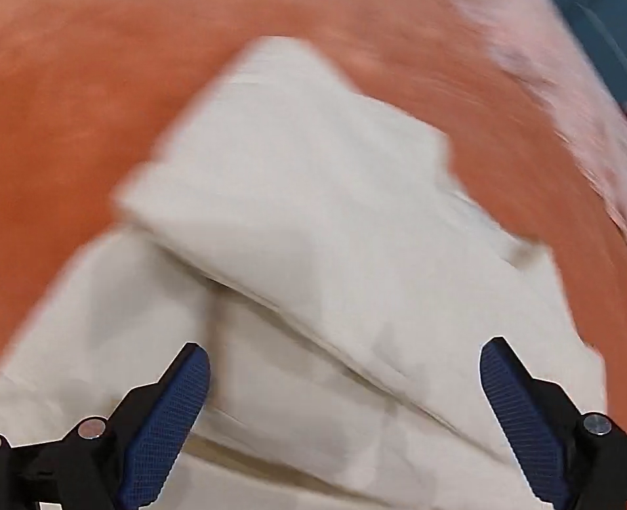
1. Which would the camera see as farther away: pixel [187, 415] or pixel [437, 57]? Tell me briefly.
Pixel [437, 57] is further away.
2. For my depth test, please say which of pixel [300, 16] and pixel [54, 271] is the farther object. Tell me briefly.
Pixel [300, 16] is further.
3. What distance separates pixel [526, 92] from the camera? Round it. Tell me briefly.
Looks like 36 inches.
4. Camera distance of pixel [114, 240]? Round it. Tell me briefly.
7 inches or so.
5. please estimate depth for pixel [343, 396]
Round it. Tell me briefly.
8 inches from the camera.
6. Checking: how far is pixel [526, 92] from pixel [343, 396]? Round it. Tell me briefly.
40 inches or so.
